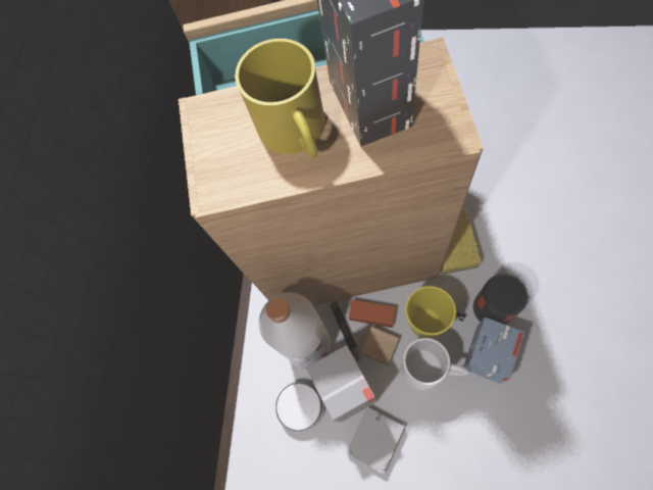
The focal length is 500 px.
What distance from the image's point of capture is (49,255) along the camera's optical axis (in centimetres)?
80.1

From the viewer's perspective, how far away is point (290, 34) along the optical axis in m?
0.677

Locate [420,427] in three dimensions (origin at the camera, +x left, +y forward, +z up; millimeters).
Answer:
(-167, 888, -322)

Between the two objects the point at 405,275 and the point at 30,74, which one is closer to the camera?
the point at 30,74

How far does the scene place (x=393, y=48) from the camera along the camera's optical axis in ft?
1.394

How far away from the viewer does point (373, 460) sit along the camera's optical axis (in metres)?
0.852

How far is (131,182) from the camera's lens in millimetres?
1043

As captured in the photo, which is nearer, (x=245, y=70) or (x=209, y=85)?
(x=245, y=70)

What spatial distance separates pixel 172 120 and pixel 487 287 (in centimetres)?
84.0

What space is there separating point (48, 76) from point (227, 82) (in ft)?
0.995

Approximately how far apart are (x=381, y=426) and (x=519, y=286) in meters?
0.337

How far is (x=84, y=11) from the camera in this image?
2.846 ft

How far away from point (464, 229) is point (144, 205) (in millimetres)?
682

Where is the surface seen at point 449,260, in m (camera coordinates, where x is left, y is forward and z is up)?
(-0.233, 0.950, -0.030)

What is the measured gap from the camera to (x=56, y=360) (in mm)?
827

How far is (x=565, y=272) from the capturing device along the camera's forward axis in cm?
95.4

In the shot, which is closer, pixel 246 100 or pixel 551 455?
pixel 246 100
